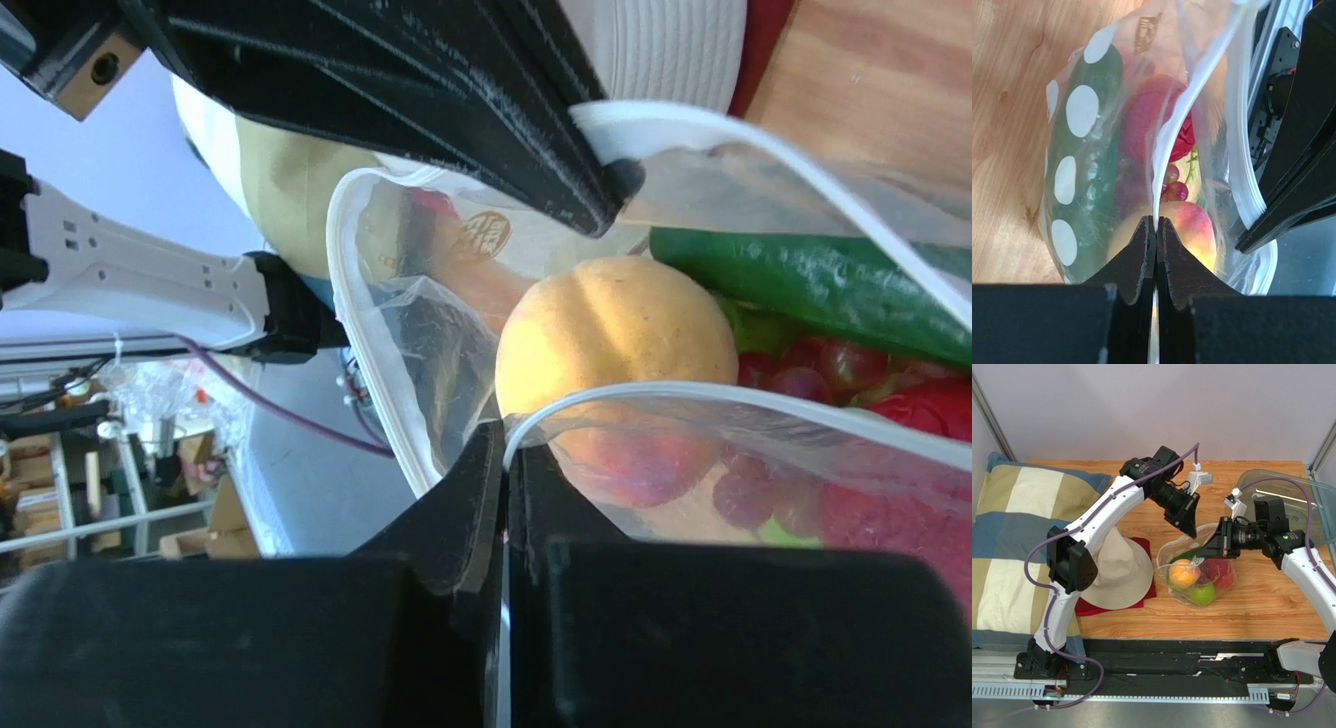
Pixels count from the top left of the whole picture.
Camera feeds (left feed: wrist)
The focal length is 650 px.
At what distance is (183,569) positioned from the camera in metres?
0.035

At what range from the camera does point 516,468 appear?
0.373 feet

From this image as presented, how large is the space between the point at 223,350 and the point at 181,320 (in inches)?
3.31

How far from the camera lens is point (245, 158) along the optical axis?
0.509 m

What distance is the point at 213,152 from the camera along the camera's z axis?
55.7cm

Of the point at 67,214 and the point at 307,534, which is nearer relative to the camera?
the point at 67,214

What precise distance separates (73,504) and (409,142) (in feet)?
17.091

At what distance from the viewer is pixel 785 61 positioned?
29.1 centimetres

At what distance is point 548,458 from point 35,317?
83.5 centimetres

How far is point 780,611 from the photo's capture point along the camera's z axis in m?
0.032

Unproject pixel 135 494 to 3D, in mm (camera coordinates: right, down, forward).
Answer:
(-2436, 912, 4585)

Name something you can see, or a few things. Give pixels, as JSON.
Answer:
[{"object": "zipper", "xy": [839, 413]}]

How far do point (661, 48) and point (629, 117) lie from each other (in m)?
0.221

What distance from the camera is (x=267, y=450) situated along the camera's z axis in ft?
3.175

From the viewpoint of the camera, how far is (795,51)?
0.288 meters

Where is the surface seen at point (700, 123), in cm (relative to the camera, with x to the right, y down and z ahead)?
(3.2, -3.6, 9.6)

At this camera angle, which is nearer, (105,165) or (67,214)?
(67,214)

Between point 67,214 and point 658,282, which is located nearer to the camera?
point 658,282
